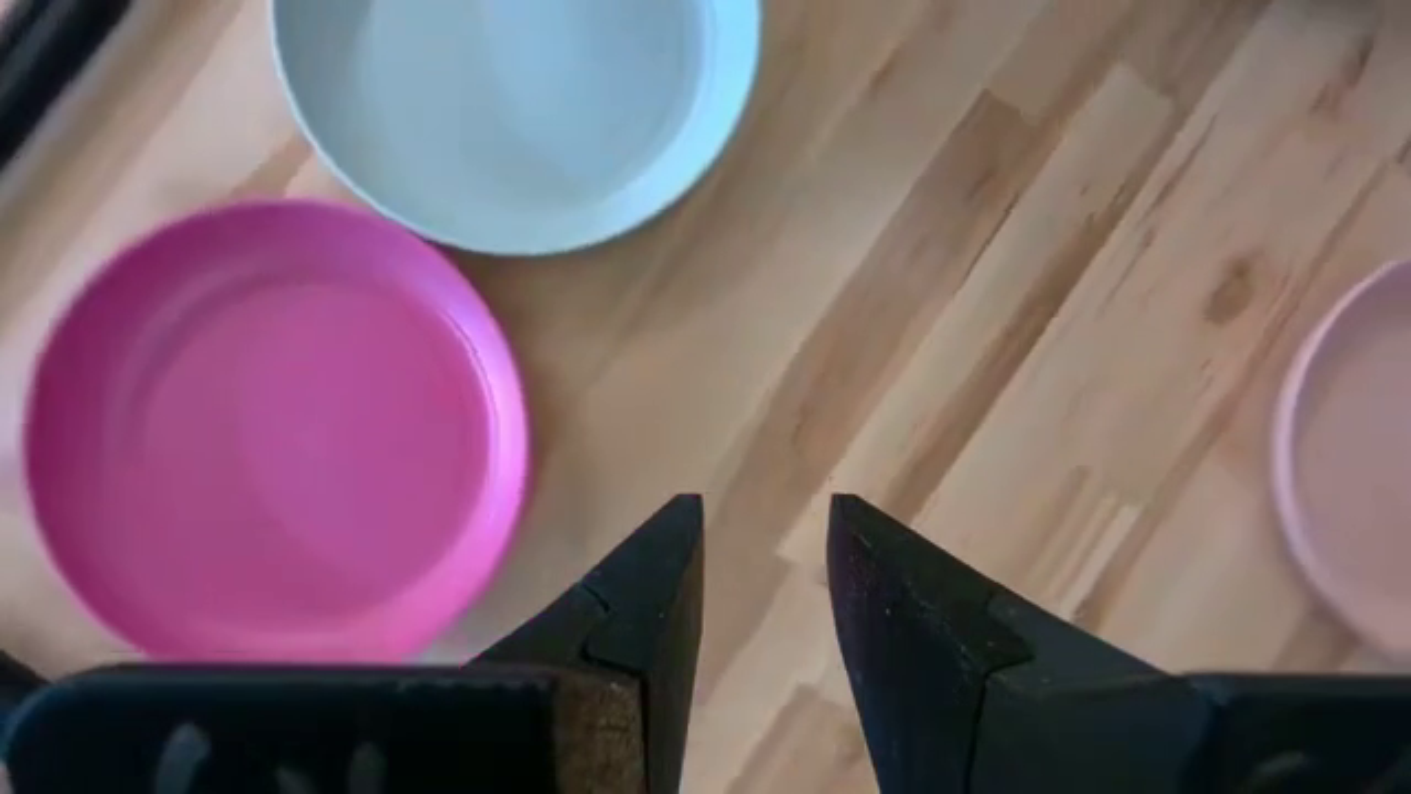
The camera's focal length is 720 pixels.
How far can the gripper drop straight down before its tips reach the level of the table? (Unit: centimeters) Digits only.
21.0

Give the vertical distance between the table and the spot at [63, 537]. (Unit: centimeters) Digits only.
2.4

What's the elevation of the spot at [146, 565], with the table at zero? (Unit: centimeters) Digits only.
1.6

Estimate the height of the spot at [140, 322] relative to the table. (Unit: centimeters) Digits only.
1.5

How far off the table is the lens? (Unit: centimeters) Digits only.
31.9

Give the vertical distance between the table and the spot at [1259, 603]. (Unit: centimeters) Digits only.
0.0

